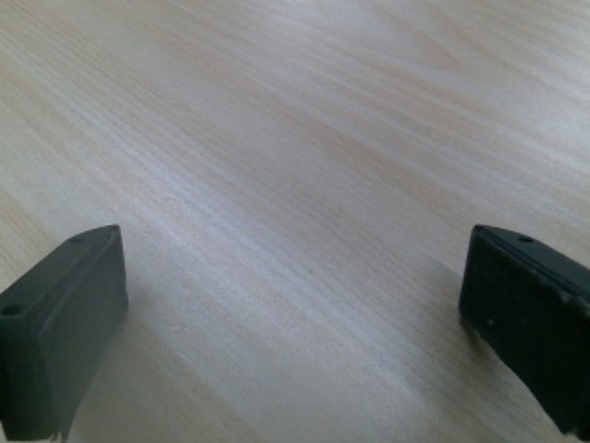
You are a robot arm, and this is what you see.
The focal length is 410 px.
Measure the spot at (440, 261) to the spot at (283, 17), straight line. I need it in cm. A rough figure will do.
12 cm
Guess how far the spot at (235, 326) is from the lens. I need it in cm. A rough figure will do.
11 cm
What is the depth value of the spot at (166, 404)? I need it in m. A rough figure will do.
0.10 m
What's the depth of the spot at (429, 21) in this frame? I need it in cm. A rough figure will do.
17 cm
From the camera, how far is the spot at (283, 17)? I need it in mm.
172 mm
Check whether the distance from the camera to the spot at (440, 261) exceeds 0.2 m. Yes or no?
no
